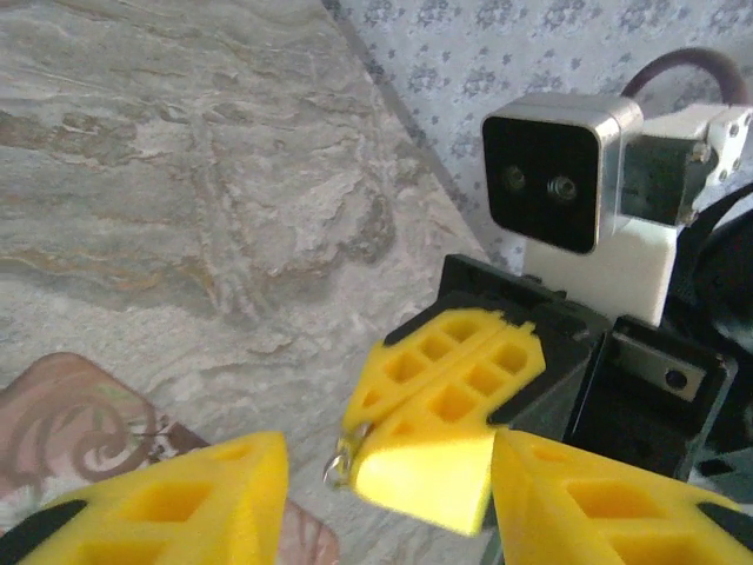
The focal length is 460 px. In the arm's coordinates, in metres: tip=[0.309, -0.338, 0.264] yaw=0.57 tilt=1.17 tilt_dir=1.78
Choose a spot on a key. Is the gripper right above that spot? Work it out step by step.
Key: pixel (341, 463)
Spot straight below the gripper: (99, 538)
Error right in the picture ≈ 0.008 m
Error up in the picture ≈ 0.005 m
Picture right, in the arm's axes = (cos(yaw), sin(yaw)) = (cos(0.57), sin(0.57)) = (0.842, 0.540)
Picture up, in the arm's axes = (-sin(yaw), cos(yaw)) = (-0.540, 0.842)
Move = error right · picture right + error up · picture up = 0.008 · (0.842, 0.540) + 0.005 · (-0.540, 0.842) = (0.004, 0.009) m
Target = tip + move = (0.309, -0.338) + (0.004, 0.009) = (0.313, -0.329) m
Length of the move = √(0.004² + 0.009²) = 0.010 m
Lined up (within 0.02 m)? 0.010 < 0.02, so yes
